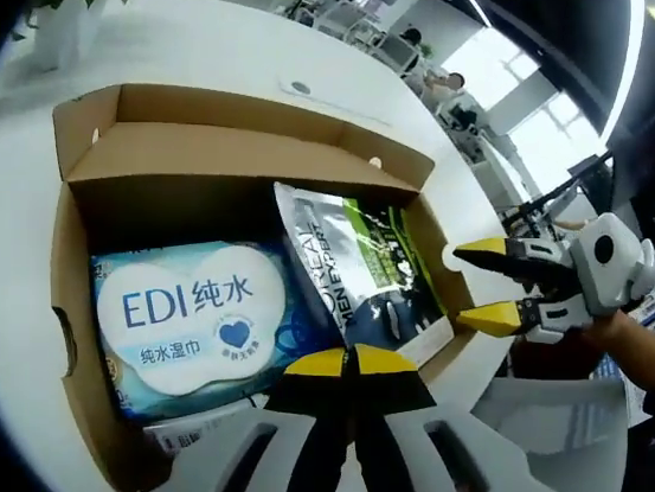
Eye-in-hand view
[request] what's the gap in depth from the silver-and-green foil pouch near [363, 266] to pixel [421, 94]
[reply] 254.9 cm
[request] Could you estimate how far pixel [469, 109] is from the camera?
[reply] 354.5 cm
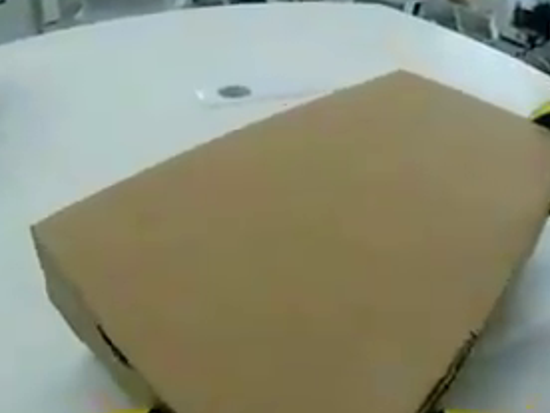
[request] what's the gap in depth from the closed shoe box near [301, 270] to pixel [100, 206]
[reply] 2.2 cm
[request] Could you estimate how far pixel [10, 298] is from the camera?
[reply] 23.5 cm
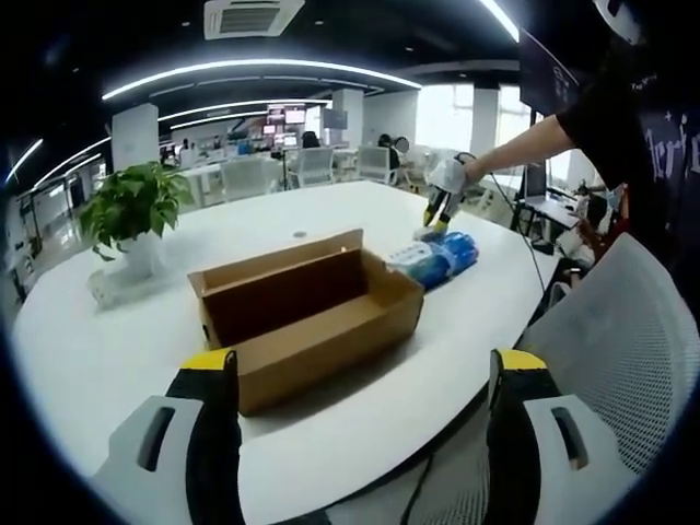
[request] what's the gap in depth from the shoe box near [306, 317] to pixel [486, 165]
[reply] 7.4 cm
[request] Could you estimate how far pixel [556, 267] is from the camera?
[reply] 55.0 cm
